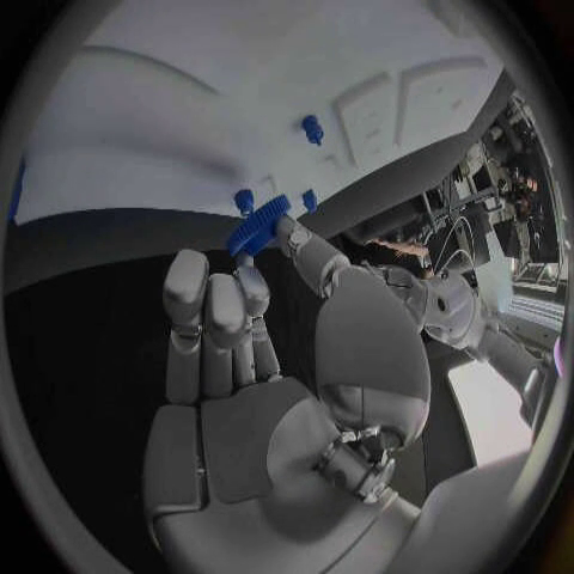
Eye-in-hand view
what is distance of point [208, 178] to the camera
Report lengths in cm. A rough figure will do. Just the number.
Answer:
13
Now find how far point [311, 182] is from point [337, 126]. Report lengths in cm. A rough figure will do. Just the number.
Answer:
9
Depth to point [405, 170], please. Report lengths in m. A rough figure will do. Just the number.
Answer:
0.24
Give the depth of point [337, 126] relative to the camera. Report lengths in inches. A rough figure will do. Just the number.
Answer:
4
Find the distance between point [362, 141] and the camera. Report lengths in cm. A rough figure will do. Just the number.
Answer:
13
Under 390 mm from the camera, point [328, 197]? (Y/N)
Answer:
Y
